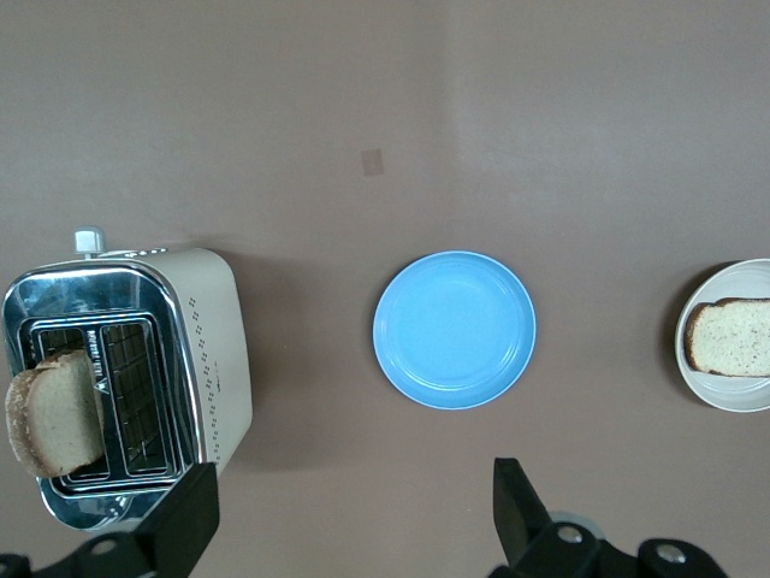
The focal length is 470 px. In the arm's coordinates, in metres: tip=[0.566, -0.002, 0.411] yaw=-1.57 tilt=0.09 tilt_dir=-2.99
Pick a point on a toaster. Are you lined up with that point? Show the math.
Toaster: pixel (153, 313)
Where the gripper would land: (376, 284)
Gap right in the picture ≈ -0.186 m
Gap up in the picture ≈ 0.008 m (measured in the arm's xy plane; from this camera angle, the point appears below the landing spot)
Picture right, in the arm's axes = (cos(yaw), sin(yaw)) = (cos(-1.57), sin(-1.57)) = (0.001, -1.000)
Picture up, in the arm's axes = (-sin(yaw), cos(yaw)) = (1.000, 0.001)
Move = gap right × picture right + gap up × picture up = -0.186 × (0.001, -1.000) + 0.008 × (1.000, 0.001) = (0.008, 0.186) m
New position = tip + move = (0.566, -0.002) + (0.008, 0.186) = (0.574, 0.184) m
Length of the move = √(0.008² + 0.186²) = 0.186 m
Lined up (within 0.02 m)? 0.186 ≥ 0.02, so no
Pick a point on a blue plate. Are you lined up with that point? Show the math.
Blue plate: pixel (455, 313)
Where the gripper would land: (376, 284)
Gap right in the picture ≈ 0.097 m
Gap up in the picture ≈ -0.037 m
Picture right, in the arm's axes = (cos(yaw), sin(yaw)) = (cos(-1.57), sin(-1.57)) = (0.001, -1.000)
Picture up, in the arm's axes = (-sin(yaw), cos(yaw)) = (1.000, 0.001)
Move = gap right × picture right + gap up × picture up = 0.097 × (0.001, -1.000) + (-0.037) × (1.000, 0.001) = (-0.037, -0.097) m
New position = tip + move = (0.566, -0.002) + (-0.037, -0.097) = (0.529, -0.099) m
Length of the move = √((-0.037)² + (-0.097)²) = 0.104 m
Lined up (within 0.02 m)? 0.104 ≥ 0.02, so no
